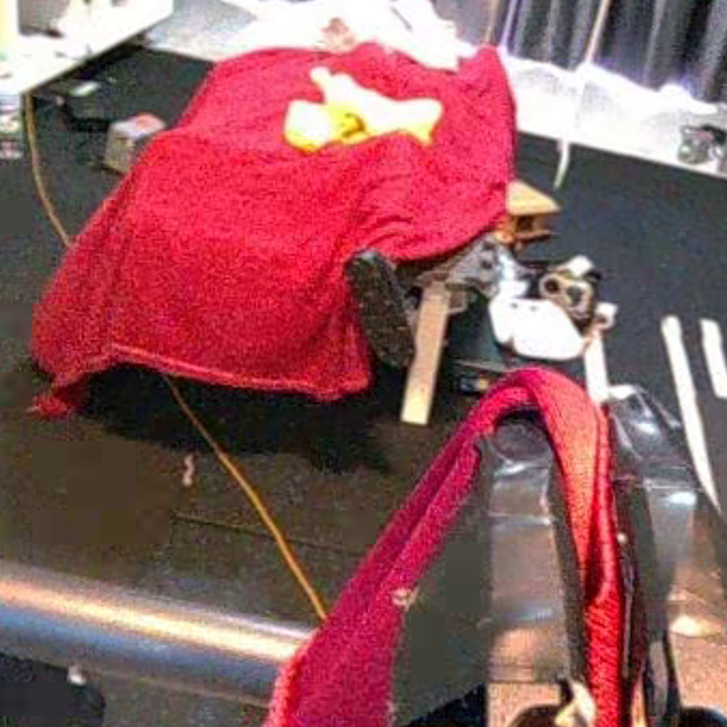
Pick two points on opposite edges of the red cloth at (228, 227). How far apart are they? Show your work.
Real span ~ 61.8 cm
Edges: (81, 235), (500, 215)
Span in the image = sqrt((500 - 81)**2 + (235 - 215)**2) = 419 px
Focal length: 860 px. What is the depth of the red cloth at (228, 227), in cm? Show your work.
Depth = focal length * real span / span in the image = 860 * 61.8 / 419 = 126.8 cm
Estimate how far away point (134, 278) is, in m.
1.197
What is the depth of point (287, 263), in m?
1.202
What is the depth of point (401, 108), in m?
1.351
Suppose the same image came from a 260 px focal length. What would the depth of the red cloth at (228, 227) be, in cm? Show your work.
Depth = focal length * real span / span in the image = 260 * 61.8 / 419 = 38.3 cm
